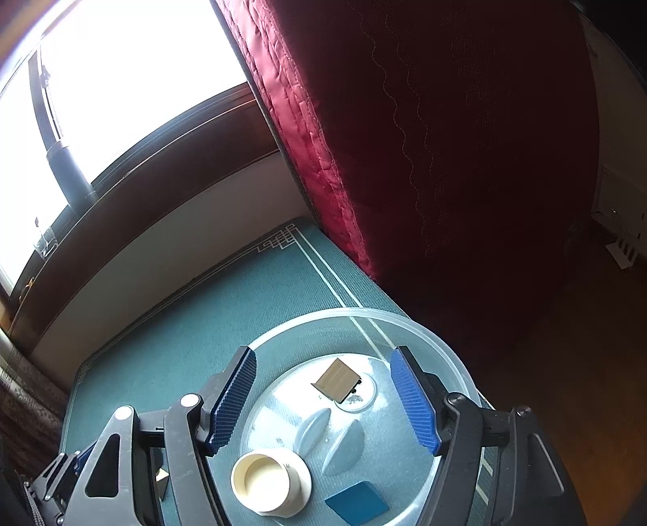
Q1. Is there a red curtain in view? Format: JSON
A1. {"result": true}

